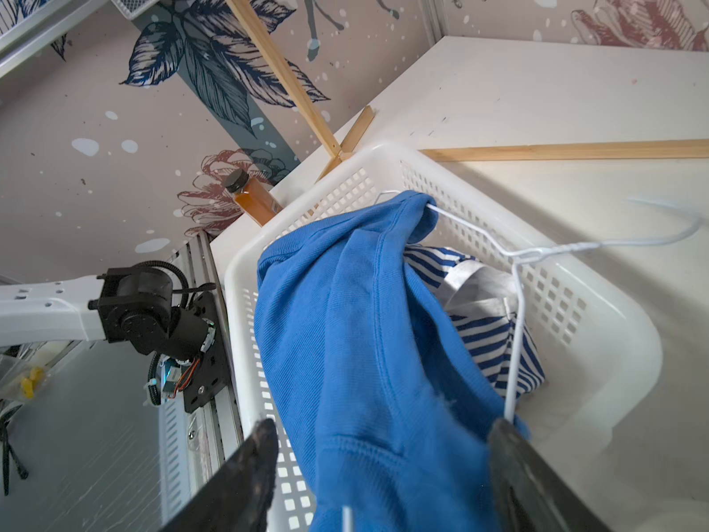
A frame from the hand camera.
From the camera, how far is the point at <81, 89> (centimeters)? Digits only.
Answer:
53.5
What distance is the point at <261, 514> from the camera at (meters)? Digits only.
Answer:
0.089
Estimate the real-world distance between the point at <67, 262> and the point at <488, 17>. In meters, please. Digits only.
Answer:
0.986
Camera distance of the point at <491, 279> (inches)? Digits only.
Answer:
8.6
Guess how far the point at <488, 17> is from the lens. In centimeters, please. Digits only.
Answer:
60.5
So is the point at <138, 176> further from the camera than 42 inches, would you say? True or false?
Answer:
False
